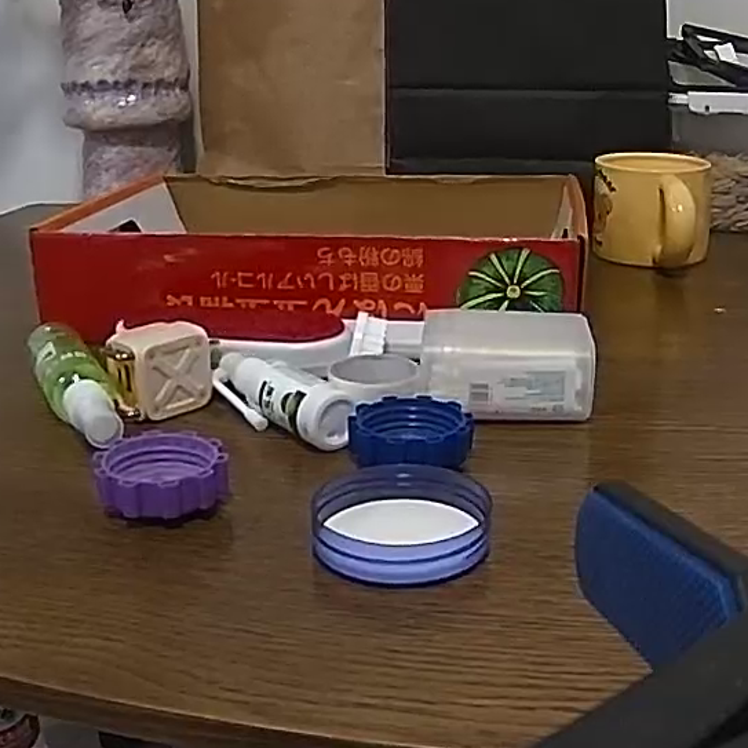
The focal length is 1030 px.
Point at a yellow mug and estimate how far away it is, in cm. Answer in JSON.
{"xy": [652, 208], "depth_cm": 73.1}
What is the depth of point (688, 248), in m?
0.70
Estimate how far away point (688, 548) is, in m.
0.10
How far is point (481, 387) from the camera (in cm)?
46.9
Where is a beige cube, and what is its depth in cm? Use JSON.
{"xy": [163, 367], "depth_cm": 49.9}
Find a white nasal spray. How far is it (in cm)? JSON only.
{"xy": [287, 398], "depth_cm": 46.7}
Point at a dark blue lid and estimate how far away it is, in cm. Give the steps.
Location: (411, 433)
Edges: (347, 431), (472, 433)
Apparent size = √((472 - 347)² + (433 - 431)²) = 125 px
Physical size ≈ 5.3 cm
Depth = focal length × physical size / apparent size = 1030 × 5.3 / 125 = 43.7 cm
